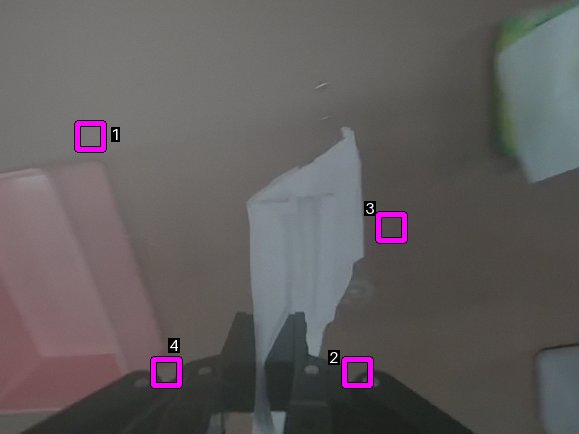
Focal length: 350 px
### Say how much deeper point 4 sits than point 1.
approximately 11.9 cm

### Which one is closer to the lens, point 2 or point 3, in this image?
point 3

